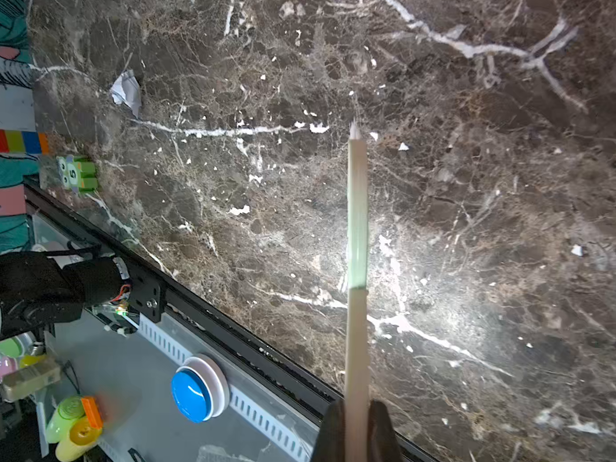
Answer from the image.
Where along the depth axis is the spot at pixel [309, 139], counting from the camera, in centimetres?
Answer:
30.1 cm
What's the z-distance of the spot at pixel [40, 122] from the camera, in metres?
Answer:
0.592 m
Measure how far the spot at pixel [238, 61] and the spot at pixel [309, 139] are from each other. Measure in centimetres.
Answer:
11.3 cm
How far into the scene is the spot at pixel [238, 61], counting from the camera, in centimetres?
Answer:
33.5 cm
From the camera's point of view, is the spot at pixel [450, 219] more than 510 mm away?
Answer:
no
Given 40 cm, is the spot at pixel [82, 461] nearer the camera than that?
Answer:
no
